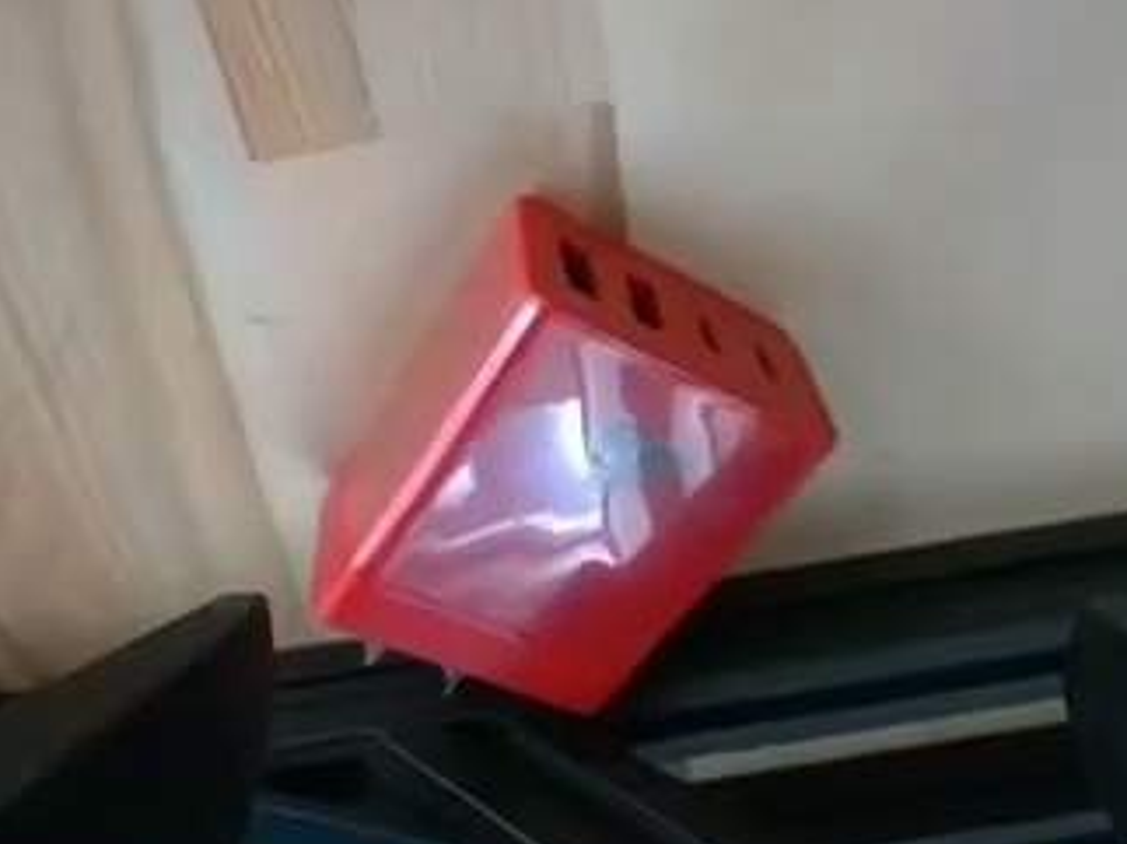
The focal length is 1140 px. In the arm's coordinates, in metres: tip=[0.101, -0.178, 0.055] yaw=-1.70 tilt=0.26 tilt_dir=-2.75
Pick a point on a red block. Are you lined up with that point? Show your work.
Red block: at (572, 457)
Where the gripper would land: (610, 480)
Gap right in the image ≈ -0.005 m
Gap up in the image ≈ 0.004 m
Image right, in the arm's axes = (cos(yaw), sin(yaw)) = (cos(-1.70), sin(-1.70)) = (-0.129, -0.992)
Image up, in the arm's axes = (-sin(yaw), cos(yaw)) = (0.992, -0.129)
Move = gap right · image right + gap up · image up = -0.005 · (-0.129, -0.992) + 0.004 · (0.992, -0.129) = (0.005, 0.004) m
Goal = tip + move = (0.101, -0.178) + (0.005, 0.004) = (0.106, -0.174) m
Distance to move = √(0.005² + 0.004²) = 0.006 m
Lined up (within 0.02 m)? 0.006 < 0.02, so yes
